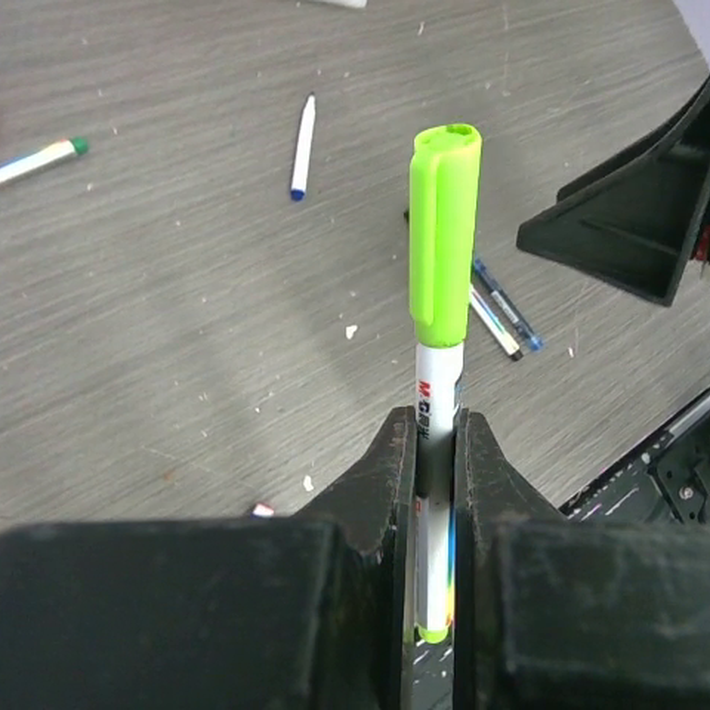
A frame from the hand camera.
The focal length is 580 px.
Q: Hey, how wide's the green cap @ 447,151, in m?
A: About 0.012 m
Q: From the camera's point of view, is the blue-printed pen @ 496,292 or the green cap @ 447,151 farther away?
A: The blue-printed pen
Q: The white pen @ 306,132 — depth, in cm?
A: About 41.6 cm
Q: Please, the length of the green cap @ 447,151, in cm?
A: About 4.2 cm
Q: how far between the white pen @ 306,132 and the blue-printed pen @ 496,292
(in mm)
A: About 182 mm
